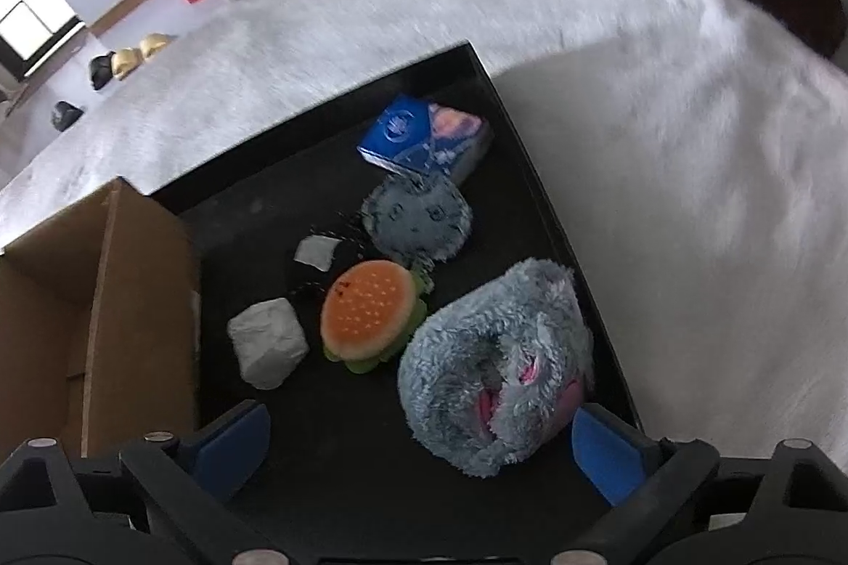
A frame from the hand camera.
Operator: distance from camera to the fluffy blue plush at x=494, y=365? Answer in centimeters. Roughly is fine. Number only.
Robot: 20
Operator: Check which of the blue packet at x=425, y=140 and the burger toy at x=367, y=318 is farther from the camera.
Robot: blue packet
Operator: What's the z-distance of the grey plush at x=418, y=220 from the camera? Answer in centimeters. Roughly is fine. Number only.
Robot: 28
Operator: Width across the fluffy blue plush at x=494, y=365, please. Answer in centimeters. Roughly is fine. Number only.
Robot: 8
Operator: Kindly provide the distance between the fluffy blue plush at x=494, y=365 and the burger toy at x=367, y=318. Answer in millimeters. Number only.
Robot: 76
